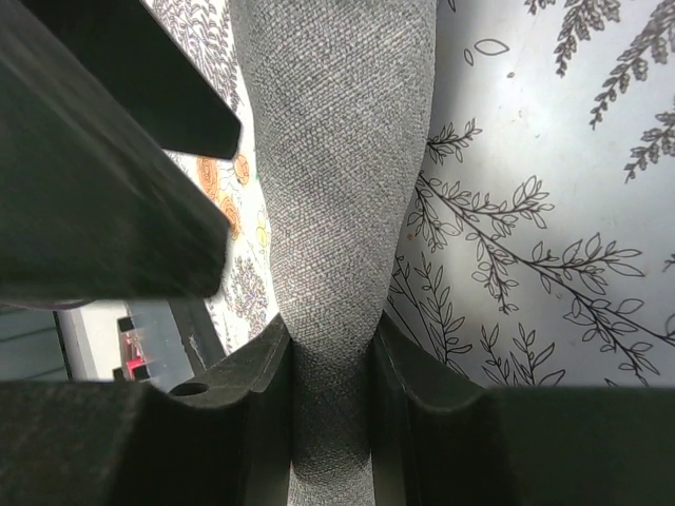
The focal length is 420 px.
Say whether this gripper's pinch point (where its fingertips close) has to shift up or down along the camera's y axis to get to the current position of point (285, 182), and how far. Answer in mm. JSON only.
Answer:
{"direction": "up", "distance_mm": 37}

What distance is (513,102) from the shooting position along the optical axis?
0.311 ft

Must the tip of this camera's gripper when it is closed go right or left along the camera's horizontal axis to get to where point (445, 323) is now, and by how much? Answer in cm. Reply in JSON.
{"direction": "right", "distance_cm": 3.4}

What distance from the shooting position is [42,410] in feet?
0.11

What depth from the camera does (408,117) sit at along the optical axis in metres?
0.09

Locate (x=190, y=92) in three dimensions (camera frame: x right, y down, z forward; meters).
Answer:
(-0.043, -0.048, 0.119)

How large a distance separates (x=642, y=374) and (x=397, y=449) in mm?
56

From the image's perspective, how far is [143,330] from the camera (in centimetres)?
67.9

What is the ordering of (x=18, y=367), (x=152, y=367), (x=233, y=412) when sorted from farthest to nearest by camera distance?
(x=18, y=367), (x=152, y=367), (x=233, y=412)

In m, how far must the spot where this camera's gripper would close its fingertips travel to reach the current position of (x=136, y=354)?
0.84

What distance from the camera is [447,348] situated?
12.8cm

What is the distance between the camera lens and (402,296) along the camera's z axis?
0.459 ft

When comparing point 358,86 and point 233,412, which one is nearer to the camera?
point 233,412

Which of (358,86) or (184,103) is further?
(184,103)

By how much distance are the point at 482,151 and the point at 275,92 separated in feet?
0.17

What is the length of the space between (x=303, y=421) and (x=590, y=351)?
0.07 m

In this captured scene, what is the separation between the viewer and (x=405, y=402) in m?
0.06

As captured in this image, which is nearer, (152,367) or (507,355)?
(507,355)

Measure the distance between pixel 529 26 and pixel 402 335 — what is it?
77 millimetres

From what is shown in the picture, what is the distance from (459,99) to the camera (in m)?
0.11

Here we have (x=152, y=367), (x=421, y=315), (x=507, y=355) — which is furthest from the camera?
(x=152, y=367)

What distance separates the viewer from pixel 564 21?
8.2 centimetres

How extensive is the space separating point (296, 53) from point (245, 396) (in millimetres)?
68

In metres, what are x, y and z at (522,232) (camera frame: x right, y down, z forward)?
(0.044, -0.006, 0.099)

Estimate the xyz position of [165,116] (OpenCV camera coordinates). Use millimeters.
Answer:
(-50, -41, 120)

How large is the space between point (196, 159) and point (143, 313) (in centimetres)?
44.1

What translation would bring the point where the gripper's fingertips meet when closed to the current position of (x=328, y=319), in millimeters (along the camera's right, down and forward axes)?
(-1, -4, -46)
